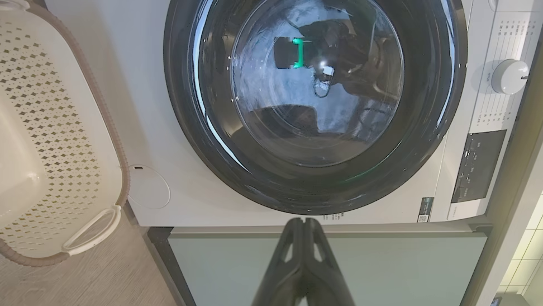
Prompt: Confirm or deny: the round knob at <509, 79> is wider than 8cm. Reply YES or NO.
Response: NO

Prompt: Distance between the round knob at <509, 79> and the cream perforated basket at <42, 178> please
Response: 80.2cm

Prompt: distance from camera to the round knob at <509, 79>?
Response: 44.3cm

